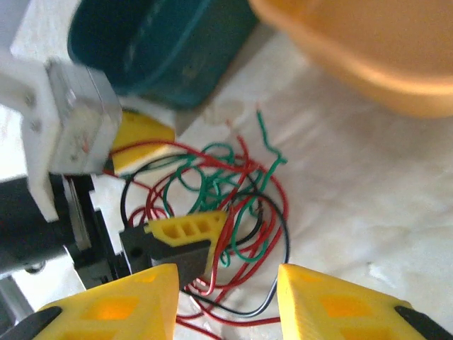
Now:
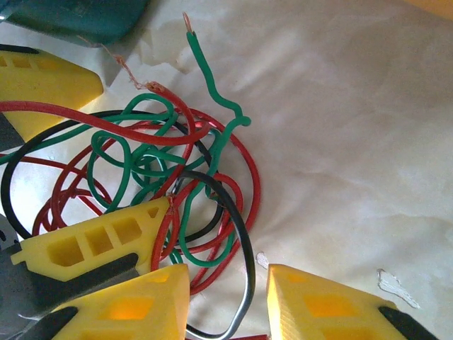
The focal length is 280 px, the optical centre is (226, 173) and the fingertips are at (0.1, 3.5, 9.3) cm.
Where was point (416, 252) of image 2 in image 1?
[390, 250]
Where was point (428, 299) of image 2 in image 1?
[400, 281]
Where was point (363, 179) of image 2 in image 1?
[356, 203]
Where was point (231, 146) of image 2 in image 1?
[269, 180]
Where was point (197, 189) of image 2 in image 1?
[248, 204]
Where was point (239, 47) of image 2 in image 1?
[276, 118]
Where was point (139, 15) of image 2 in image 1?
[208, 93]
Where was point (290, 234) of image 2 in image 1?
[307, 240]
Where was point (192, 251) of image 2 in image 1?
[238, 251]
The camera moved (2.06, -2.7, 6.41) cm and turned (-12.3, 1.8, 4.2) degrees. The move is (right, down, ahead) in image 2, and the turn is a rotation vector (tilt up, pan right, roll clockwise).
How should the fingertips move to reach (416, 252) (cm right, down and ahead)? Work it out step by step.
Same point in image 1: (390, 250)
Lens distortion: small
Without the rotation = (390, 250) rotated by (12.3, -1.8, -4.2) degrees = (377, 176)
Parallax in y = 176 - 252 = -76 px
Pixels from centre = 176 - 173 = 3 px
Depth = (focal length · move down - pixels from centre · move ahead) / parallax = (280 · (-2.7) - 3 · 6.41) / (-76) = (-756 - 19.23) / (-76) = -775.23 / (-76) = 10.2 cm
Right of the camera = (x - centre x) · depth / focal length = (416 - 226) · 10.2 / 280 = 6.9 cm
Down from the camera = (y - centre y) · depth / focal length = (252 - 173) · 10.2 / 280 = 2.9 cm
Offset = (right, down, depth) - fingertips = (6.9, 2.9, 10.2) - (0.1, 3.5, 9.3) = (6.8, -0.6, 0.9) cm
Between the fingers? no
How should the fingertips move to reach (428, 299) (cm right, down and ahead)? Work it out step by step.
Same point in image 1: (400, 281)
Lens distortion: small
Without the rotation = (400, 281) rotated by (12.3, -1.8, -4.2) degrees = (384, 203)
Parallax in y = 203 - 299 = -96 px
Pixels from centre = 203 - 173 = 30 px
Depth = (focal length · move down - pixels from centre · move ahead) / parallax = (280 · (-2.7) - 30 · 6.41) / (-96) = (-756 - 192.3) / (-96) = -948.3 / (-96) = 9.9 cm
Right of the camera = (x - centre x) · depth / focal length = (428 - 226) · 9.9 / 280 = 7.1 cm
Down from the camera = (y - centre y) · depth / focal length = (299 - 173) · 9.9 / 280 = 4.5 cm
Offset = (right, down, depth) - fingertips = (7.1, 4.5, 9.9) - (0.1, 3.5, 9.3) = (7.0, 1.0, 0.6) cm
Between the fingers? no
